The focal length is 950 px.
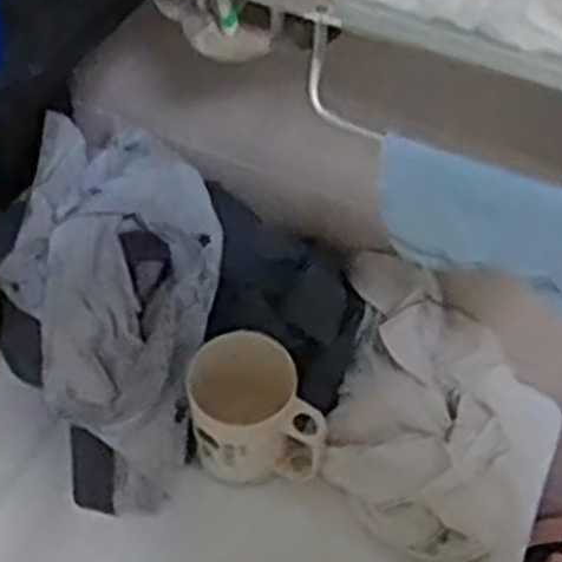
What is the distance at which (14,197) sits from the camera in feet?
2.476

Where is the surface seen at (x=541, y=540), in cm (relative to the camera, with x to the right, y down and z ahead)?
(24.0, 23.7, 87.8)

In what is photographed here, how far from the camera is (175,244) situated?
0.728 meters

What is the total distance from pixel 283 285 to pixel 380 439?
0.461ft

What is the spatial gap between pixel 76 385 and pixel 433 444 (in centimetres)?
26.5

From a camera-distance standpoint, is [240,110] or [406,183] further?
[240,110]

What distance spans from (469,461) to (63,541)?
1.096ft

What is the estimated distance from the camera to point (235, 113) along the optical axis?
740 mm

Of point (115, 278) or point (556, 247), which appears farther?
point (115, 278)

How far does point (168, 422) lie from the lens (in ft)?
2.439

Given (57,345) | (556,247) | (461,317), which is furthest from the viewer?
(461,317)

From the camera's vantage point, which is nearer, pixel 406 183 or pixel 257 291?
pixel 406 183

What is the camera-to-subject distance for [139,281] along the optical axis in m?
0.720

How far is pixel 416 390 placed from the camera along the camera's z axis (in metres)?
0.732

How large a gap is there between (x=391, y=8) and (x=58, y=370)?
0.374 meters

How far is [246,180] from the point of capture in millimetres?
768

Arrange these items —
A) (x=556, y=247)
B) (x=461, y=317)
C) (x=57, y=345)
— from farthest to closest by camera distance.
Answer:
(x=461, y=317), (x=57, y=345), (x=556, y=247)

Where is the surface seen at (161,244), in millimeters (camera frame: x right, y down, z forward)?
(-90, -28, 724)

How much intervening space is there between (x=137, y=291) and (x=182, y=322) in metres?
0.043

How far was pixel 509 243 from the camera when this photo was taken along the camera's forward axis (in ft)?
1.650

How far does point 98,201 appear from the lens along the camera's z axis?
2.352ft

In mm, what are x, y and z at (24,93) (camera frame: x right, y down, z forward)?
(-198, -145, 738)

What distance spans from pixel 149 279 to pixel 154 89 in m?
0.156
